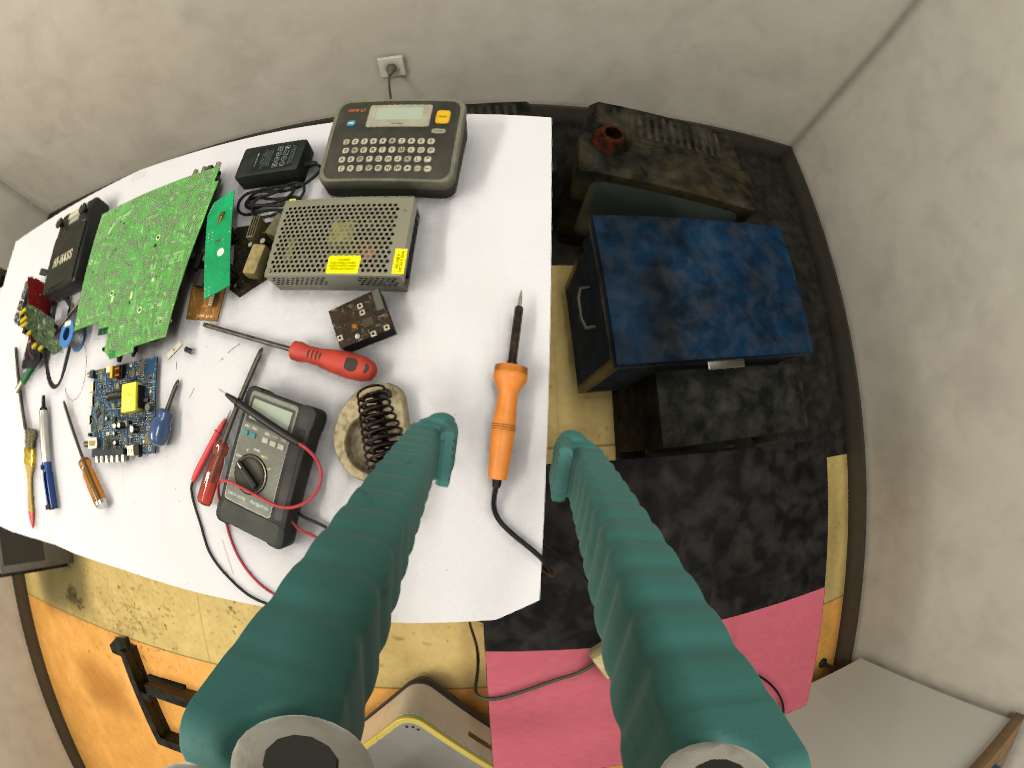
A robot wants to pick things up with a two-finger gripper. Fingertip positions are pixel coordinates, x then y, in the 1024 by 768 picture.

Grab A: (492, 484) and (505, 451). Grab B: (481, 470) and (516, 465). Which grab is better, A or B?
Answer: B

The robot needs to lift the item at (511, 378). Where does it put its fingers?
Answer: [[477, 472], [520, 468]]

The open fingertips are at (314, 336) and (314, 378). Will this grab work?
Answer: Yes

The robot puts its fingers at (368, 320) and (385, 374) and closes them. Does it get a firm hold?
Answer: No

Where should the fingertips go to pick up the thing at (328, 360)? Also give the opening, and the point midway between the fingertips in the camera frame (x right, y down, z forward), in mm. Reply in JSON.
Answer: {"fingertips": [[326, 337], [340, 391]], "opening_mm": 63, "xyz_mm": [-189, -21, 415]}

